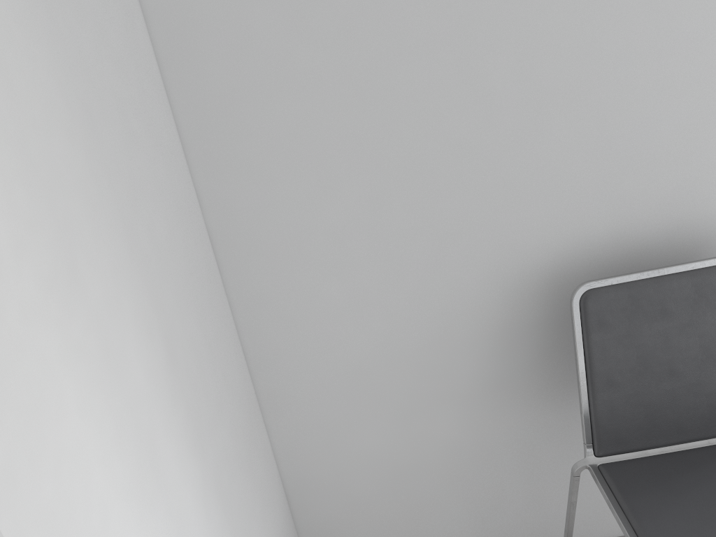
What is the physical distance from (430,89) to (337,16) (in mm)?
220

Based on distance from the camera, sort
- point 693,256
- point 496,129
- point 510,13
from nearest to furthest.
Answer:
1. point 510,13
2. point 496,129
3. point 693,256

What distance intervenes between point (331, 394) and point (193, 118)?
0.68 meters

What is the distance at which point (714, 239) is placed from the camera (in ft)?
4.35

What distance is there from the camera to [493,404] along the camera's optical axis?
4.78ft

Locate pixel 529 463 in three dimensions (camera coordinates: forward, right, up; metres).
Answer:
(1.52, 0.42, -0.48)

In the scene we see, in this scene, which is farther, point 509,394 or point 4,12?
point 509,394

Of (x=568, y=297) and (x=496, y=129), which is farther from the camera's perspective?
(x=568, y=297)

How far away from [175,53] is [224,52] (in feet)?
0.29

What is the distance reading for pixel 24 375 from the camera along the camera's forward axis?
57 cm

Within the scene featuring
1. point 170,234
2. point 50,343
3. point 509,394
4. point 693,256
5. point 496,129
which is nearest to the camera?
point 50,343

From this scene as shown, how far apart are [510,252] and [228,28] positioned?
2.36ft

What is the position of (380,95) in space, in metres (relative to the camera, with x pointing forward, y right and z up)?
(1.19, 0.04, 0.33)

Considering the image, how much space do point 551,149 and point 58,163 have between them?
912 millimetres

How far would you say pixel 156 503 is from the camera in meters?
0.79

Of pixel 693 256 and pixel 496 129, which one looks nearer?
pixel 496 129

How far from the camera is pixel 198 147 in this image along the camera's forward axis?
47.9 inches

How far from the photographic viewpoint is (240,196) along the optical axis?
1.26 metres

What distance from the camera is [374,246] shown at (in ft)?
4.28

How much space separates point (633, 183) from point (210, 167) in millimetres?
860

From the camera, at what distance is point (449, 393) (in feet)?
4.73

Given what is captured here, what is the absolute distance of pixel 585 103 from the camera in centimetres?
121

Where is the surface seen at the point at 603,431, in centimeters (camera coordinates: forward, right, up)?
(127, 50, -34)
